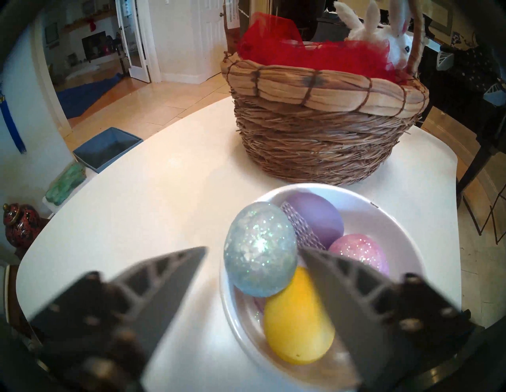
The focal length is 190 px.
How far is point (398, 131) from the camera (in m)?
0.166
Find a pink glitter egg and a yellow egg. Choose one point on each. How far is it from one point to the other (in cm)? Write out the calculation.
Pink glitter egg: at (359, 252), depth ≈ 11.2 cm
Yellow egg: at (296, 323), depth ≈ 9.2 cm
Offset across the image ≈ 5.3 cm
Depth offset = 11.2 - 9.2 = 2.0 cm
Total distance = √(offset across the image² + depth offset²) = √(5.3² + 2.0²) = 5.7 cm
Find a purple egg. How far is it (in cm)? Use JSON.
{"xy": [317, 216], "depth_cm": 13.7}
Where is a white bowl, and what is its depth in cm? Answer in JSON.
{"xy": [408, 240], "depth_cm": 12.7}
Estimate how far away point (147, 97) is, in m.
2.396
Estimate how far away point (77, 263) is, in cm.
15.7
